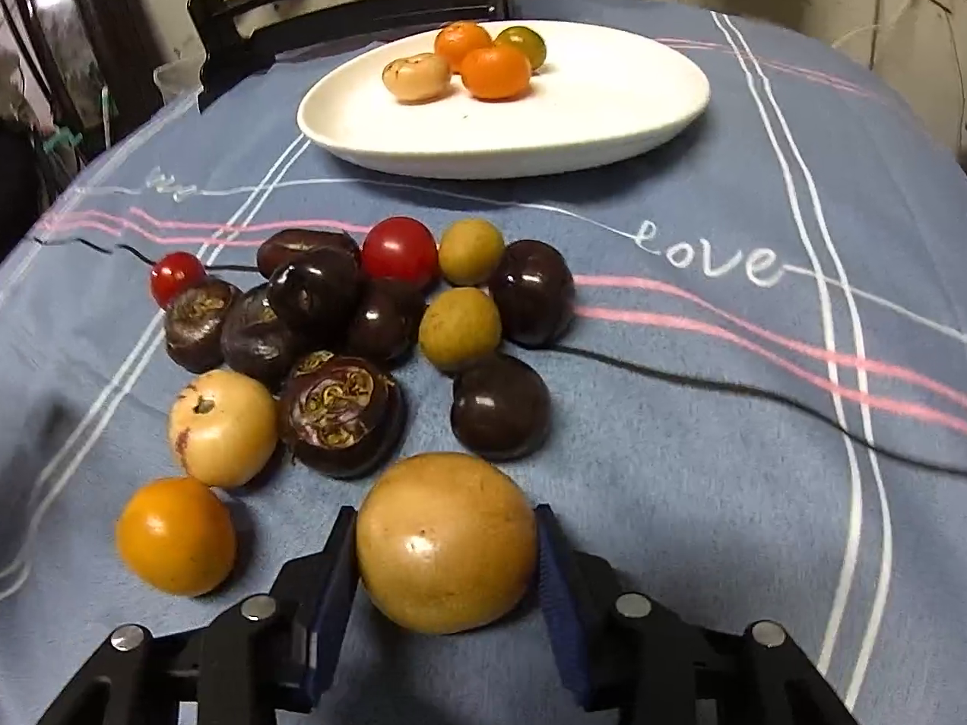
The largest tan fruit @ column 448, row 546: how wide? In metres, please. about 0.043 metres
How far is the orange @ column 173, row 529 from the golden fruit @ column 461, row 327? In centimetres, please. about 10.6 centimetres
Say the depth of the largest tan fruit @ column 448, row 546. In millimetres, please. about 98 millimetres
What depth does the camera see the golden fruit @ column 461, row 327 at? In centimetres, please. about 14.4 centimetres
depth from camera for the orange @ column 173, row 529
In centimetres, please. about 11.2 centimetres
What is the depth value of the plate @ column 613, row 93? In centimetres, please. about 24.1 centimetres
